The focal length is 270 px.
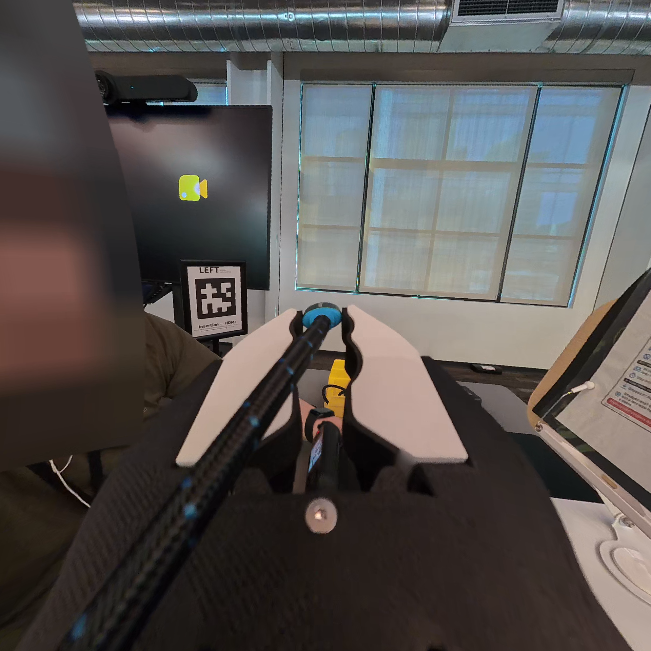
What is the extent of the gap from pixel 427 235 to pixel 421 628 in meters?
3.24

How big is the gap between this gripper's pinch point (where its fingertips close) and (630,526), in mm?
587

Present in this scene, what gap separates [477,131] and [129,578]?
360.3cm

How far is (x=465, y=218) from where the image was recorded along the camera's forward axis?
2852 mm

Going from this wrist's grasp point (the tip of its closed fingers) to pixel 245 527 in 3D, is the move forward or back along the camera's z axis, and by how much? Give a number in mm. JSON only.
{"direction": "back", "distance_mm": 96}

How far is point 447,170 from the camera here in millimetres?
2772

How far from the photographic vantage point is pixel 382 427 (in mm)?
71

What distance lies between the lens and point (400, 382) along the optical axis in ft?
0.28

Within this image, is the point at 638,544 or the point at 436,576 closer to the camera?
the point at 436,576

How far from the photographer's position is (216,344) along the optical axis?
3.603 feet

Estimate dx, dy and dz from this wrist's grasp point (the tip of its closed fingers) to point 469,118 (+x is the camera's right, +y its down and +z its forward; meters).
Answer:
(1.399, -2.006, 2.507)

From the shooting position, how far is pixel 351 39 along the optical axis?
2.00m

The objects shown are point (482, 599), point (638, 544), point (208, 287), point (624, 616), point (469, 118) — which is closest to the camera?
point (482, 599)

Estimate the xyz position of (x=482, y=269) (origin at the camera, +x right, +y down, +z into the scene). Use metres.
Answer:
(1.694, -0.607, 2.938)

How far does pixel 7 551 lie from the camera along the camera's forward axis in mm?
280

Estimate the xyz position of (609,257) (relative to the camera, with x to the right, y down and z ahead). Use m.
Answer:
(2.836, -0.676, 2.731)

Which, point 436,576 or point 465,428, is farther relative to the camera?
point 465,428

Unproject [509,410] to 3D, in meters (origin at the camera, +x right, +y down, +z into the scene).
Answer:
(0.493, 0.228, 0.731)

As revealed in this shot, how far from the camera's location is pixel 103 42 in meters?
2.13

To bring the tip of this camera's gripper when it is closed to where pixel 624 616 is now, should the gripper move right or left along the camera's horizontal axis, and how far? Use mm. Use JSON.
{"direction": "right", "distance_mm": 331}

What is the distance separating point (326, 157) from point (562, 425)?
10.260 feet

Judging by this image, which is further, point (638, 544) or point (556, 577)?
point (638, 544)

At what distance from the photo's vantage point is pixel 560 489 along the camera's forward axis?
47.5 centimetres

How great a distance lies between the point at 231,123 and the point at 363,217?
1762 millimetres

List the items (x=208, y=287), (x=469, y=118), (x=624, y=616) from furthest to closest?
1. (x=469, y=118)
2. (x=208, y=287)
3. (x=624, y=616)

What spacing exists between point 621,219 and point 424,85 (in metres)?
2.29

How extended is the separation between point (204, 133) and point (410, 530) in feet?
6.24
